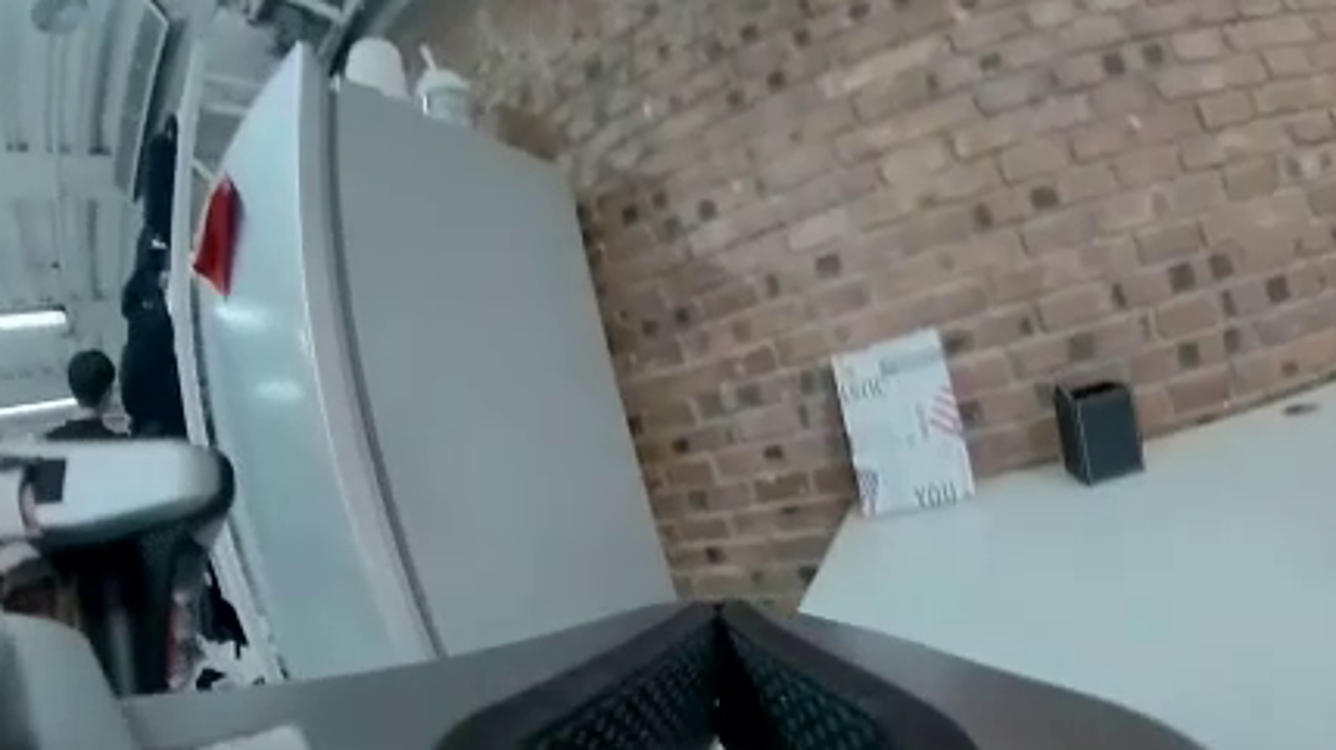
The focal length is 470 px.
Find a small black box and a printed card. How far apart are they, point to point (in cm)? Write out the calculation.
Small black box: pixel (1097, 431), depth ≈ 51.0 cm
Printed card: pixel (904, 424), depth ≈ 67.7 cm
Offset across the image ≈ 21.0 cm
Depth offset = 67.7 - 51.0 = 16.7 cm
Distance = √(offset across the image² + depth offset²) = √(21.0² + 16.7²) = 26.8 cm
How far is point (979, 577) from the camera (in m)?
0.438
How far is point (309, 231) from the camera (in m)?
0.378
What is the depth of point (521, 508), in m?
0.589
